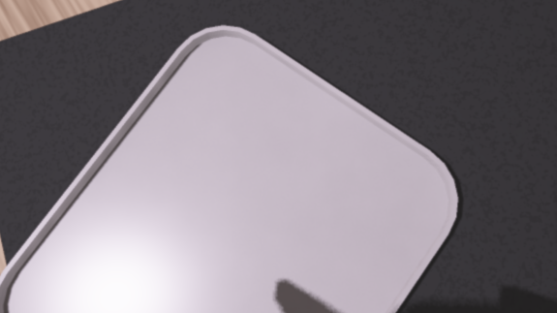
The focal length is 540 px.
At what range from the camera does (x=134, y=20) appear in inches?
11.27

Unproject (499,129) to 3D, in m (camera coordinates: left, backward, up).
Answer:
(-0.108, -0.264, 0.013)

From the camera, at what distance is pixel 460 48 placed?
0.273 metres

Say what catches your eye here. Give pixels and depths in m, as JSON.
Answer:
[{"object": "tray", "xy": [234, 208], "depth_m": 0.261}]

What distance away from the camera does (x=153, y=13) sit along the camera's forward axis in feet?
0.940

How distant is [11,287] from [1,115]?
0.088 metres

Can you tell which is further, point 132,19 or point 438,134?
point 132,19

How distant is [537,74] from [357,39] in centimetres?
9.0

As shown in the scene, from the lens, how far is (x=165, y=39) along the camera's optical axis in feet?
0.929

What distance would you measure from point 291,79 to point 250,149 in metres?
0.041

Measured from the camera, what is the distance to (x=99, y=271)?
0.259 meters

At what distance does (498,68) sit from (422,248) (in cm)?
9.9

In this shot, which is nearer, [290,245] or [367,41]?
[290,245]

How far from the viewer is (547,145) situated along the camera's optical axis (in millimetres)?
261

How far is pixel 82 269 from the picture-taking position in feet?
0.850

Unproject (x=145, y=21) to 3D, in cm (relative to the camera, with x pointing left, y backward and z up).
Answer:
(7.1, -28.6, 7.2)

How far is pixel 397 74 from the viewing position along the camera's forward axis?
27.2 cm
